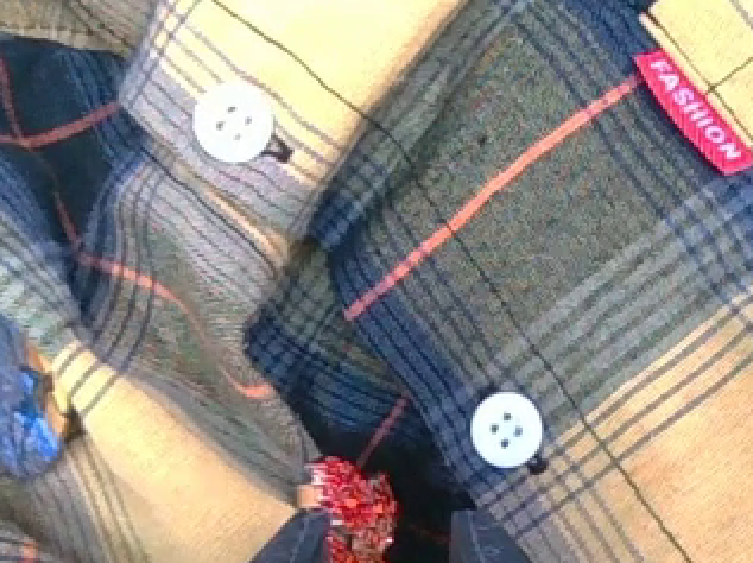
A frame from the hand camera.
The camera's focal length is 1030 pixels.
Q1. Would the white snap mostly fit inside a crop of the image's right half?
A1. Yes

Q2. Which half of the frame is the worse place to drop a tool that must not touch the white snap, right or left?
A2. Right

